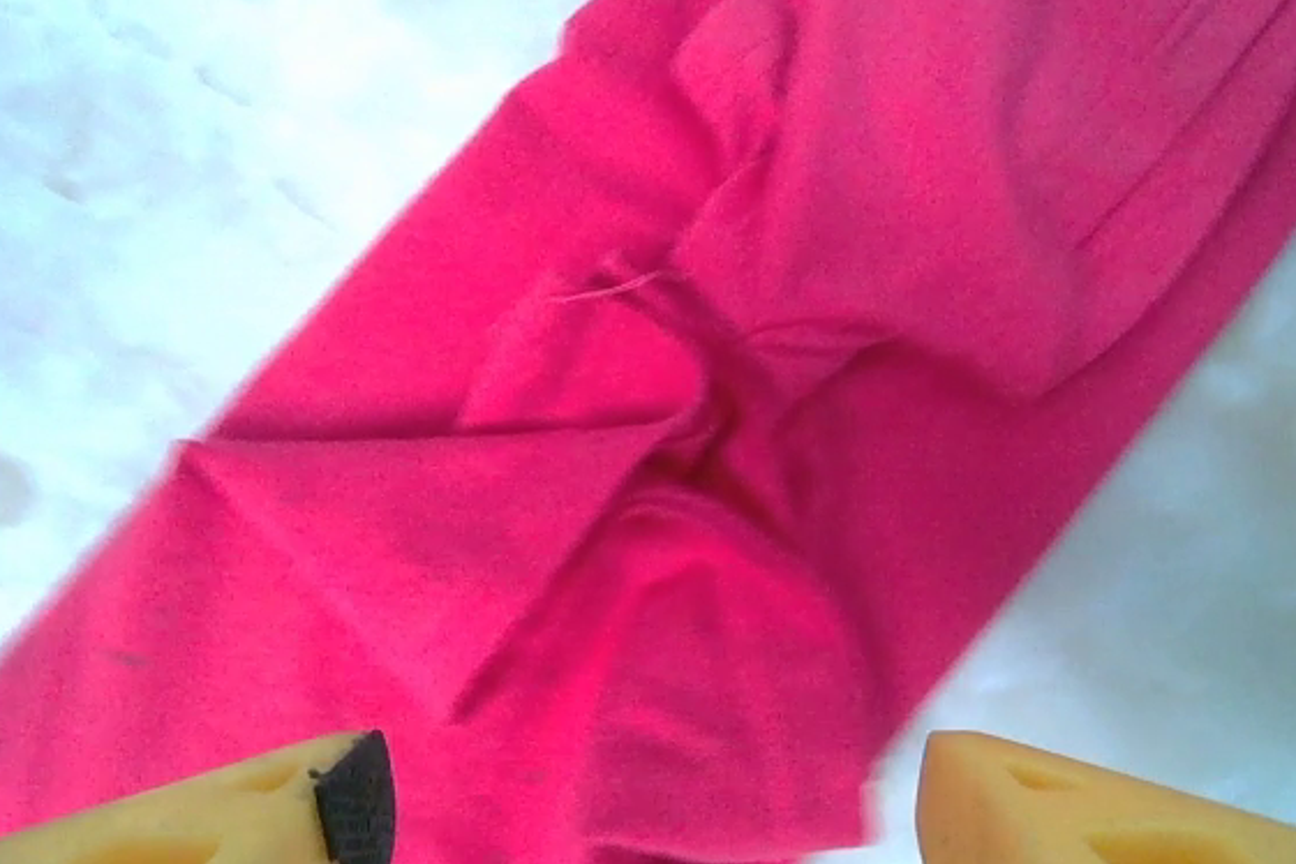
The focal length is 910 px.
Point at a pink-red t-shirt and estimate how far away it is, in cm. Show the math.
Position in the image: (835, 333)
Edge pixels: (442, 174), (963, 652)
Size in pixels = sqrt((963 - 442)**2 + (652 - 174)**2) = 707 px
True size ~ 17.0 cm
Depth = focal length * true size / size in pixels = 910 * 17.0 / 707 = 21.9 cm
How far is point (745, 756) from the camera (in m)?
0.187
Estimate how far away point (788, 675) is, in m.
0.193
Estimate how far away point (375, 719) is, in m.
0.191
